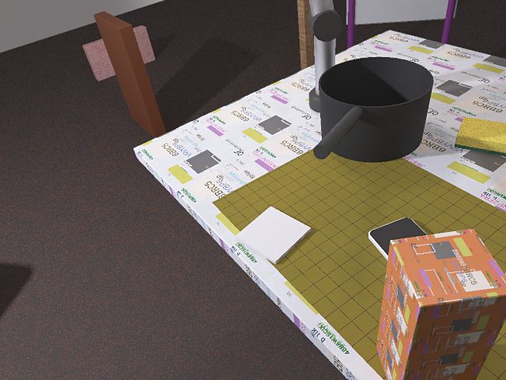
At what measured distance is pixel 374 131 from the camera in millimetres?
687

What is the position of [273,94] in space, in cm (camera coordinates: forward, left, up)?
(98.2, -5.1, 23.3)

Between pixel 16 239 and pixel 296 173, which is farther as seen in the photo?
pixel 16 239

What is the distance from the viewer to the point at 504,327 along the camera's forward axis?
47.0 centimetres

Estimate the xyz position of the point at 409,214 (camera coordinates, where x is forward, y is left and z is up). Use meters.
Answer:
(0.625, -0.244, -0.037)

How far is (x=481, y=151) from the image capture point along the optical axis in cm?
71.4

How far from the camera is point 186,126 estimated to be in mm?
921

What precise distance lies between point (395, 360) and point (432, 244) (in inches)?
5.18

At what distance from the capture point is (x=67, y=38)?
13.041ft

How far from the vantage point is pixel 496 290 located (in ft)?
0.990

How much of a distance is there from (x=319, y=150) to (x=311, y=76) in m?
0.539

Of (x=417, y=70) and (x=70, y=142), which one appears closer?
(x=417, y=70)

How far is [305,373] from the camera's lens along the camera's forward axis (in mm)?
1179

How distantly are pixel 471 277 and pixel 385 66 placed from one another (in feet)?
1.937

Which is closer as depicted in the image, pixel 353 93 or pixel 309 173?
pixel 309 173

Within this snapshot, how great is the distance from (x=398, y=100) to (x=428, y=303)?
0.615 metres

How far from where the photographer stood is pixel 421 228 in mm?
600
